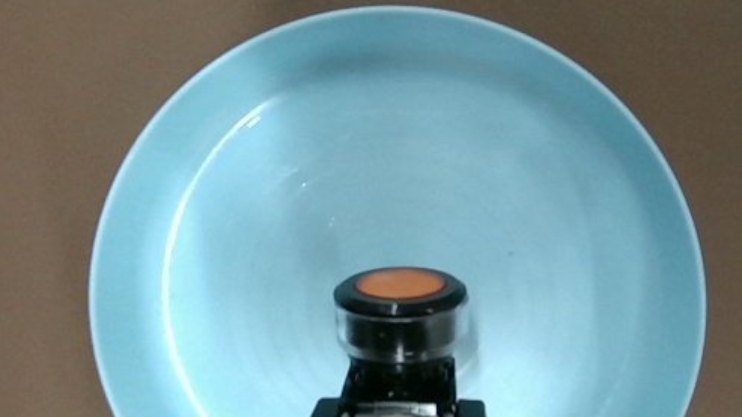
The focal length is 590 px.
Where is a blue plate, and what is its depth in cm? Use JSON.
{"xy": [361, 139], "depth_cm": 17.8}
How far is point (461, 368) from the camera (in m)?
0.191
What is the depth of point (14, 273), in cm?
19.5
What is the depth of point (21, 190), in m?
0.191
